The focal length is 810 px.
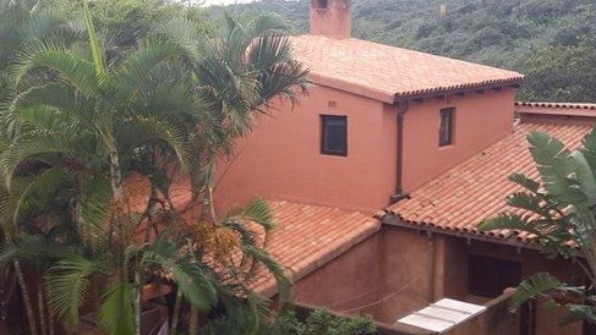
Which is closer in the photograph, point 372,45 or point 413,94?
point 413,94

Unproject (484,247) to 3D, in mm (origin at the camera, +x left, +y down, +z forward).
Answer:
(-3324, 1438, 14896)

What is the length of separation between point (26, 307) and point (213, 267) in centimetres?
413

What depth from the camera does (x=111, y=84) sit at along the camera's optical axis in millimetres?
9450

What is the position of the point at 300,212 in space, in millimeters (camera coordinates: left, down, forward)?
(-41, 899, 16352)

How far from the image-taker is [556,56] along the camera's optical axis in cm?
3162

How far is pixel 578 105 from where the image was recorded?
1876cm

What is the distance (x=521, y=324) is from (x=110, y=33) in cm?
909

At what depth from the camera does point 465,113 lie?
1785 cm

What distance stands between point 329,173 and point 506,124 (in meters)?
5.03

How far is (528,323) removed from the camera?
1406 cm

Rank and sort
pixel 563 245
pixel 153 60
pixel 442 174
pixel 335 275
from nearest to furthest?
1. pixel 153 60
2. pixel 563 245
3. pixel 335 275
4. pixel 442 174

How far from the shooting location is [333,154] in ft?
54.0

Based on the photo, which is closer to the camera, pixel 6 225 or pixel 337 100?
pixel 6 225

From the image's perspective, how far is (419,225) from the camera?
49.3 ft

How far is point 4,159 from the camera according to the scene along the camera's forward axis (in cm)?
962

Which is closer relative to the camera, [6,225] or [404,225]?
[6,225]

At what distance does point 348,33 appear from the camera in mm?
22173

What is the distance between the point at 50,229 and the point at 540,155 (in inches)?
277

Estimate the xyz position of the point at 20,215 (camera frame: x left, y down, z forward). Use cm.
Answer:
(406, 71, 1151)

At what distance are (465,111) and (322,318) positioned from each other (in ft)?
25.2

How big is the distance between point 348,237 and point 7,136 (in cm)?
650

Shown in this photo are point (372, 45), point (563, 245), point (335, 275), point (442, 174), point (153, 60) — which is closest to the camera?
point (153, 60)
